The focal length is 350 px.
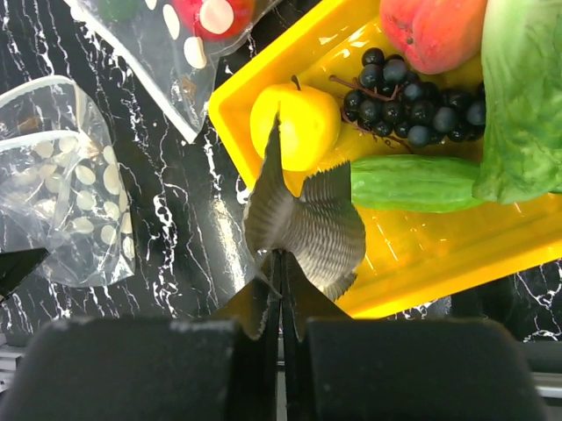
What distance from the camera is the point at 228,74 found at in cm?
37.0

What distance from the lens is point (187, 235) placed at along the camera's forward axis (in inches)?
17.36

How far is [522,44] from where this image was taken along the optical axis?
0.610 feet

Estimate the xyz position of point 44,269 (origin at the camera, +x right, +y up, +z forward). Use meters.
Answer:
(-0.414, -0.096, 0.587)

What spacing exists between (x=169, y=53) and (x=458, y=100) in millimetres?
283

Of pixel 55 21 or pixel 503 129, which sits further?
pixel 55 21

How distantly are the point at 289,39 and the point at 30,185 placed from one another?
17.71 inches

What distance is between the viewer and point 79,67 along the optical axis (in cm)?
45.9

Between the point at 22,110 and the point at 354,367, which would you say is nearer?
the point at 354,367

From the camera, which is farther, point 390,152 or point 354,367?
point 390,152

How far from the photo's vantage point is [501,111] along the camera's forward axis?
197 mm

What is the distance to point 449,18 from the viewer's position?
21.7cm

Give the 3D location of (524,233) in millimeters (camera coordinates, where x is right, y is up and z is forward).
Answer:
(186, -15, 264)

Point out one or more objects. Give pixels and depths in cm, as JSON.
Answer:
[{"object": "yellow tray", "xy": [492, 254], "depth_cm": 26.3}, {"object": "cucumber", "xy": [413, 183], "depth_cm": 27.0}, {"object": "yellow lemon", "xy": [299, 123], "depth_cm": 27.4}, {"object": "silver-grey fish", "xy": [307, 224], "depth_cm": 15.0}, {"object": "green lettuce", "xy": [522, 97], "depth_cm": 18.5}]

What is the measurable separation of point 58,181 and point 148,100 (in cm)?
19.1

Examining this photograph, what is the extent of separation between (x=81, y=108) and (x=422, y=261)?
0.449 meters

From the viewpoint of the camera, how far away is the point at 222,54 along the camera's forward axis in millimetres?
342

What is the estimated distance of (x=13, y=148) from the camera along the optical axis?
1.577 feet
